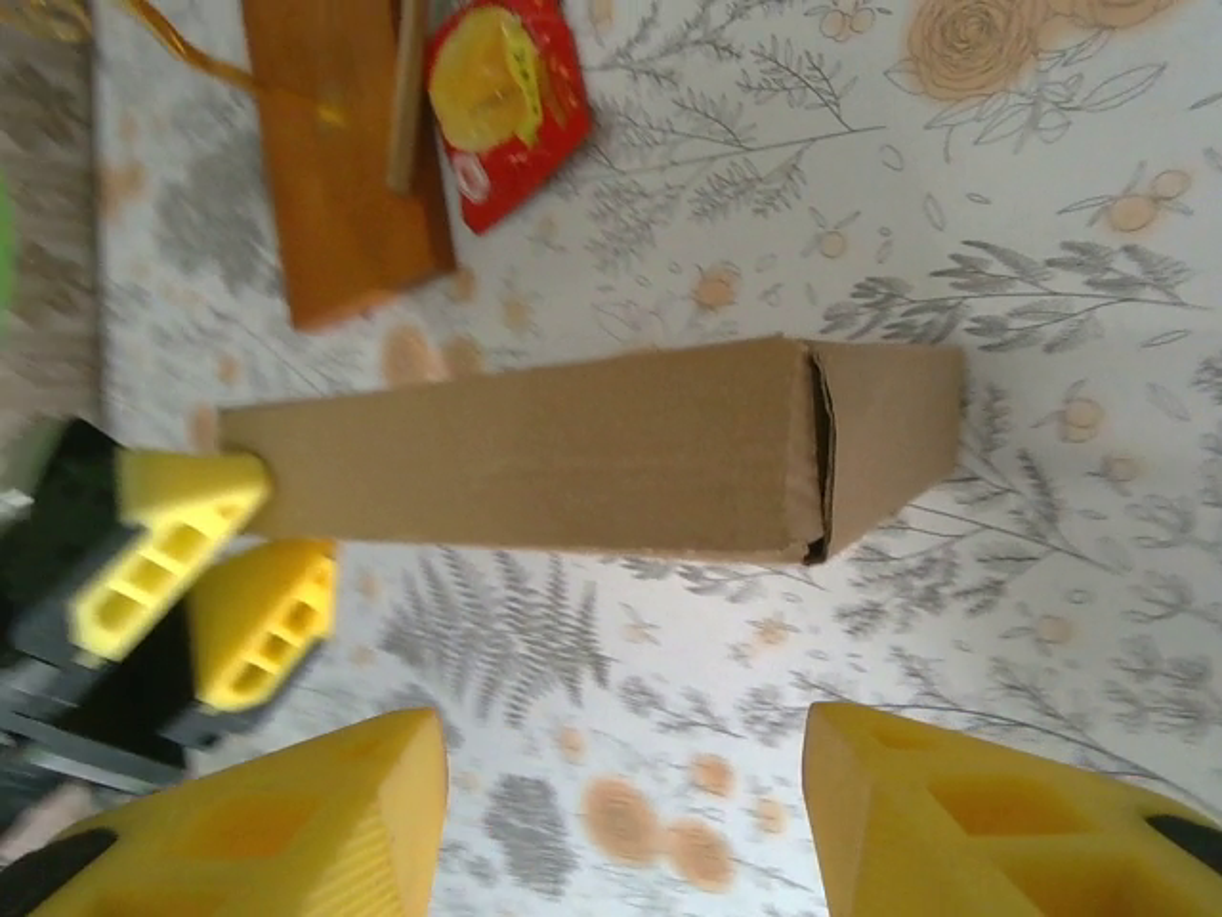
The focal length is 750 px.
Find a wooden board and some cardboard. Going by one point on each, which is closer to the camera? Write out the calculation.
Wooden board: pixel (358, 243), depth ≈ 38.4 cm
Cardboard: pixel (766, 449), depth ≈ 13.3 cm
Comparison: 13.3 < 38.4
Answer: cardboard
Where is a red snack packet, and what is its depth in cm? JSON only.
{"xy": [503, 67], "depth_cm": 32.9}
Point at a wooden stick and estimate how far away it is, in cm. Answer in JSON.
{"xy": [405, 148], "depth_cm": 34.8}
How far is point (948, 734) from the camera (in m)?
0.079
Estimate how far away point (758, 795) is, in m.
0.299
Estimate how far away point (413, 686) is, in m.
0.411
